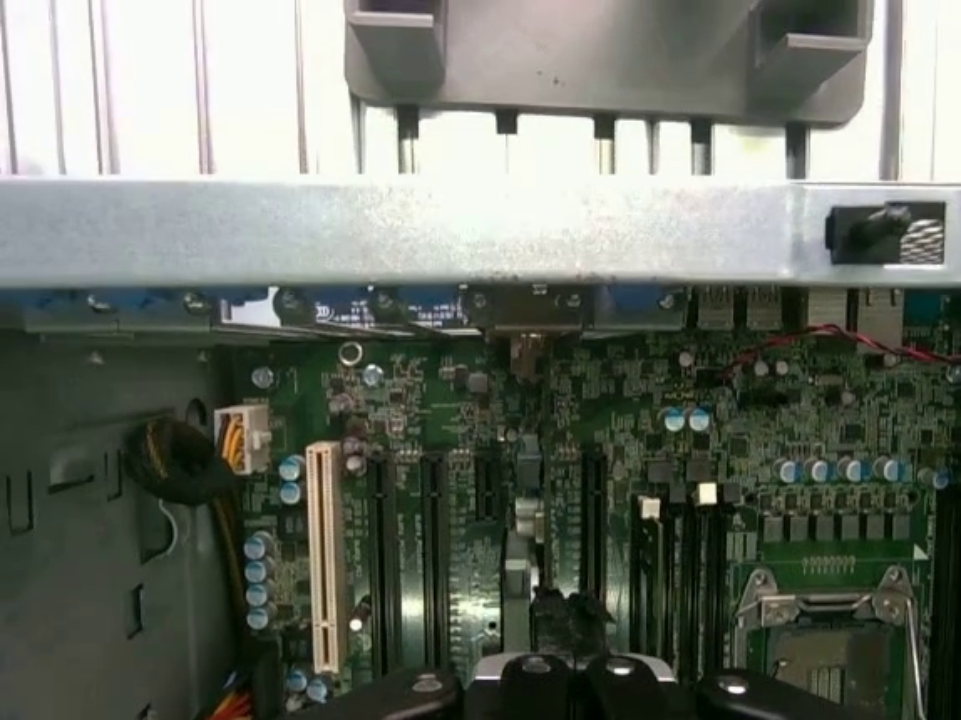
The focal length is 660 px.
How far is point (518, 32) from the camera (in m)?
0.259
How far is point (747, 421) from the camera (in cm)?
25.8
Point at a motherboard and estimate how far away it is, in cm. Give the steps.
Pixel: (727, 481)
Endpoints: (243, 493), (937, 512)
Size in pixels = √((937 - 243)² + (512 - 493)²) = 694 px
Physical size ≈ 27.5 cm
Distance = focal length · physical size / size in pixels = 660 · 27.5 / 694 = 26.2 cm
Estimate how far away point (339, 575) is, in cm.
25.0
